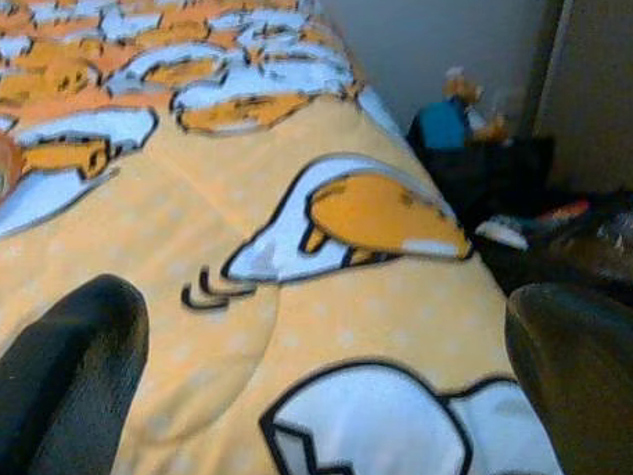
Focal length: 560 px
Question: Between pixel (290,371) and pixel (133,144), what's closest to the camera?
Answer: It looks like pixel (290,371) is nearer.

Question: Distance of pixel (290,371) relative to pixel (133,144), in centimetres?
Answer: They're about 30.9 cm apart.

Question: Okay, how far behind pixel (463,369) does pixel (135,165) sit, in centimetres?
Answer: 16.6 cm more distance.

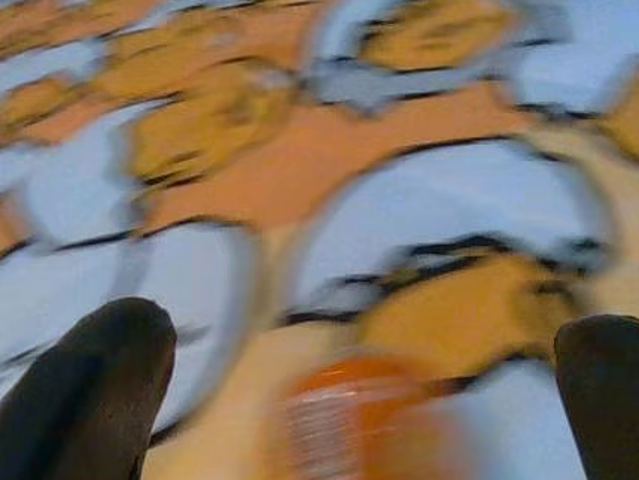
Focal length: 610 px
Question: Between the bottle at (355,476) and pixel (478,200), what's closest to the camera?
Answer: It looks like the bottle at (355,476) is nearer.

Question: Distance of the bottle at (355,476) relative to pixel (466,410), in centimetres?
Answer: They're about 6.6 cm apart.

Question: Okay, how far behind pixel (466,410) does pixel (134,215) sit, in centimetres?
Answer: 15.0 cm more distance.

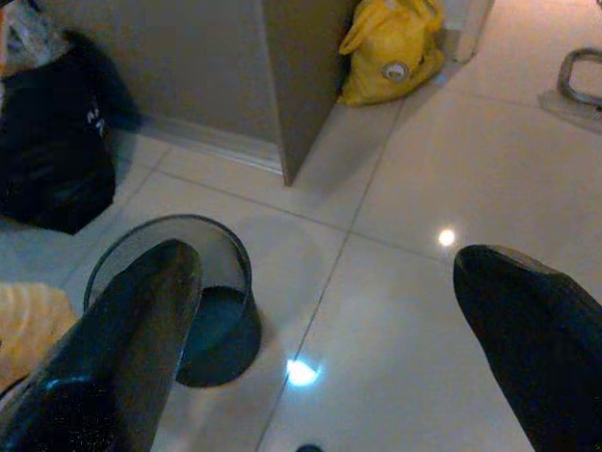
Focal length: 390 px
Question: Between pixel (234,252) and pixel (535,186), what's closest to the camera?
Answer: It looks like pixel (234,252) is nearer.

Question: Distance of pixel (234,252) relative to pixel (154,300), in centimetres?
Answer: They're about 60.4 cm apart.

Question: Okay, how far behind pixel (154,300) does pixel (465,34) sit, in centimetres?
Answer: 106.7 cm more distance.

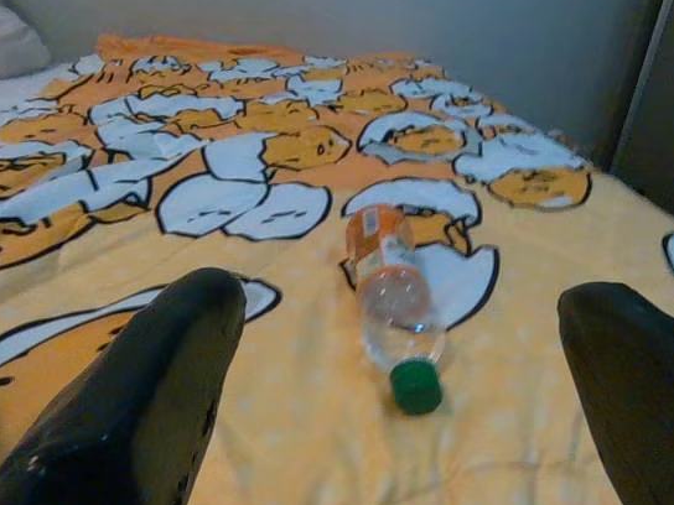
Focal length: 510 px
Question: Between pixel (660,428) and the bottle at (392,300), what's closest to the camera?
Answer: It looks like pixel (660,428) is nearer.

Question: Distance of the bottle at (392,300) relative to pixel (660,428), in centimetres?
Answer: They're about 29.6 cm apart.

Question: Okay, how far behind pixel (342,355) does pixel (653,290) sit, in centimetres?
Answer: 6.6 cm more distance.

